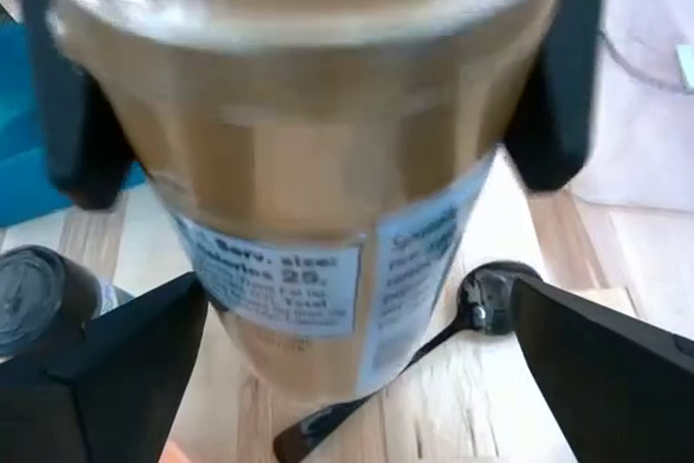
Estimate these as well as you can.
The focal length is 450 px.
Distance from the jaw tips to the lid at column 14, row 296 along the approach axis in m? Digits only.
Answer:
0.053
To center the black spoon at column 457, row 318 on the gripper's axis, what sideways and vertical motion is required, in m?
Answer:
right: 0.062, down: 0.076
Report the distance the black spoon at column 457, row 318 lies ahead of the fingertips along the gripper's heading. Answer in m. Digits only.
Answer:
0.107
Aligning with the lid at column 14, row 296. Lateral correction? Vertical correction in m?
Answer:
left: 0.129, down: 0.032
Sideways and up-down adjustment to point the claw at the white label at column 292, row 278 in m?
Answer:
left: 0.014, up: 0.027
